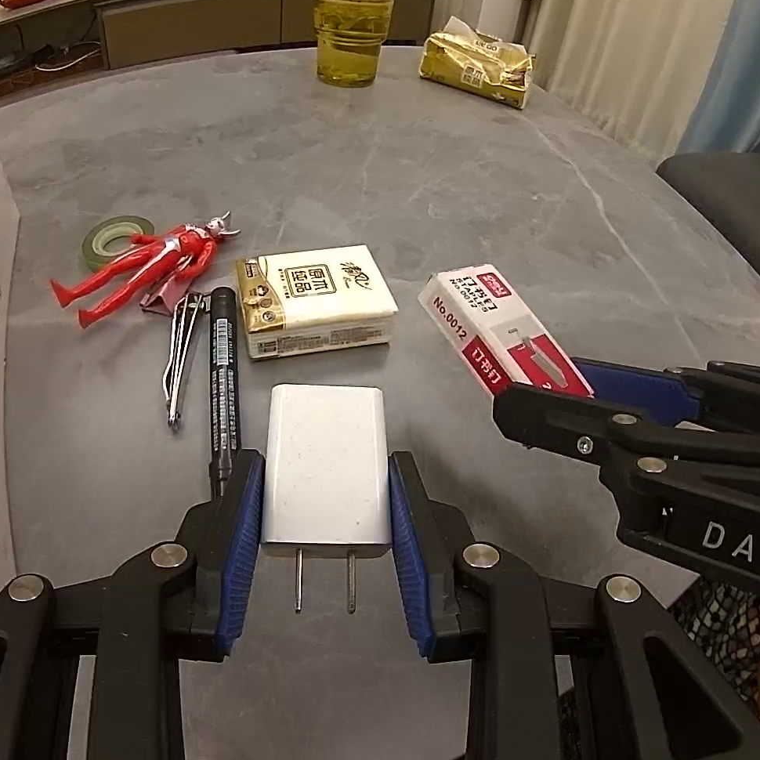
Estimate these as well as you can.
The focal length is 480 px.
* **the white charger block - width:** 1.1 in.
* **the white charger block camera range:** 4.3 in.
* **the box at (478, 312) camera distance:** 6.4 in.
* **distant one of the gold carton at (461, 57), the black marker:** The gold carton.
